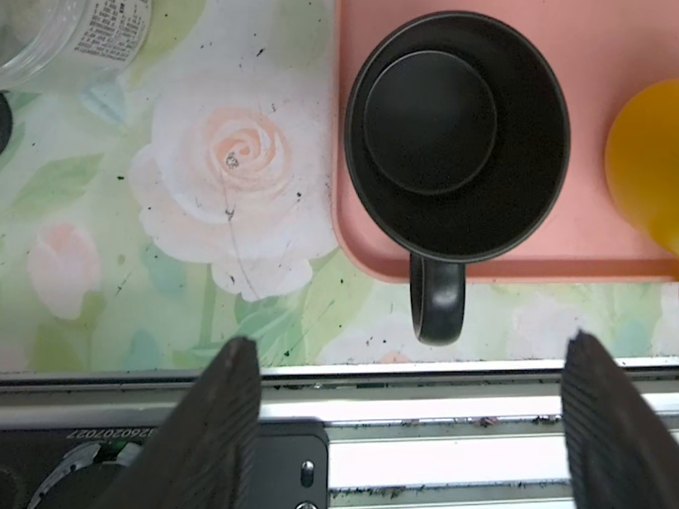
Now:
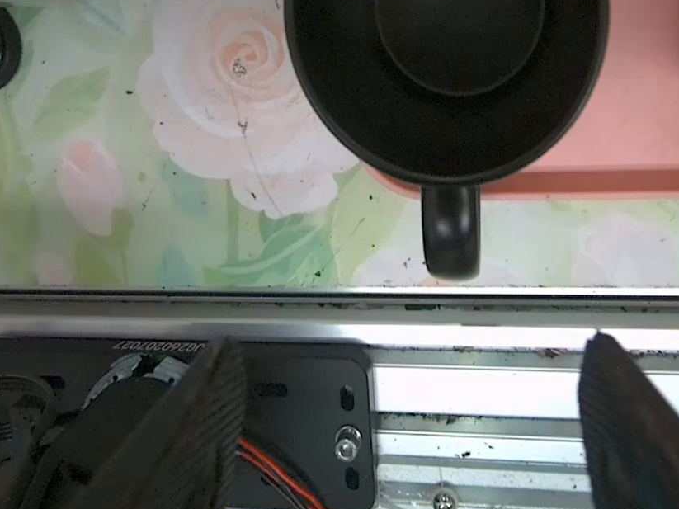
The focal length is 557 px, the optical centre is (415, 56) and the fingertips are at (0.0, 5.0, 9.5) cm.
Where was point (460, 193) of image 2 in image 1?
[450, 270]
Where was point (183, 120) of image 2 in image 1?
[171, 206]
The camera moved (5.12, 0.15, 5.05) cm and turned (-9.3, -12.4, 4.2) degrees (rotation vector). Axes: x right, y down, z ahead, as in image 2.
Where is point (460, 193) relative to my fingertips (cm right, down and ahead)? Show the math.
Same point in image 1: (450, 270)
Lens distortion: small
Corrected for the turn = (450, 270) rotated by (9.3, 12.4, -4.2) degrees = (583, 170)
Parallax in x = 583 − 460 = 123 px
Pixels from centre = 583 − 415 = 168 px
Depth = (focal length × move right − pixels from centre × move ahead) / parallax = (557 × 5.12 − 168 × 5.05) / 123 = (2851.84 − 848.4) / 123 = 2003.44 / 123 = 16.3 cm
Right of the camera ≈ 1.3 cm
Down from the camera ≈ 3.8 cm
From the fingertips = (right, down, depth) − fingertips = (1.3, 3.8, 16.3) − (0.0, 5.0, 9.5) = (1.3, -1.2, 6.8) cm
Would the fingertips close on that exact spot? no
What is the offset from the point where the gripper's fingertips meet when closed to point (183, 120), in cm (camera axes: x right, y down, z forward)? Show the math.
Same point in image 1: (171, 206)
Lens distortion: small
Corrected for the turn = (171, 206) rotated by (9.3, 12.4, -4.2) degrees = (316, 117)
Parallax in x = 316 − 183 = 133 px
Pixels from centre = 316 − 415 = -99 px
Depth = (focal length × move right − pixels from centre × move ahead) / parallax = (557 × 5.12 − (-99) × 5.05) / 133 = (2851.84 − (-499.95)) / 133 = 3351.79 / 133 = 25.2 cm
Right of the camera ≈ -10.5 cm
Down from the camera ≈ 2.7 cm
From the fingertips = (right, down, depth) − fingertips = (-10.5, 2.7, 25.2) − (0.0, 5.0, 9.5) = (-10.5, -2.3, 15.7) cm
Would the fingertips close on that exact spot? no
